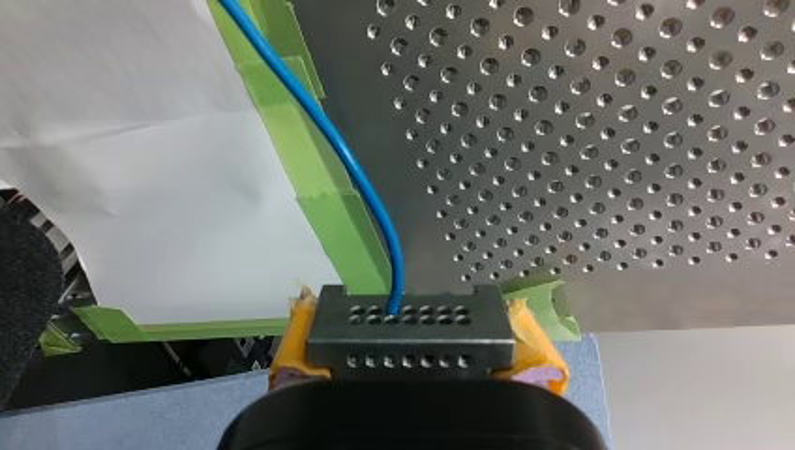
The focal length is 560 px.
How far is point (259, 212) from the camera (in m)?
0.387
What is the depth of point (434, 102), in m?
0.298
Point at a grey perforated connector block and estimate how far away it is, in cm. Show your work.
Position in the image: (445, 340)
Endpoints: (312, 331), (510, 331)
Apparent size = 510 - 312 = 198 px
Real size: about 3.9 cm
Distance = focal length * real size / apparent size = 560 * 3.9 / 198 = 11.0 cm
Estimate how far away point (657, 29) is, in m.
0.251
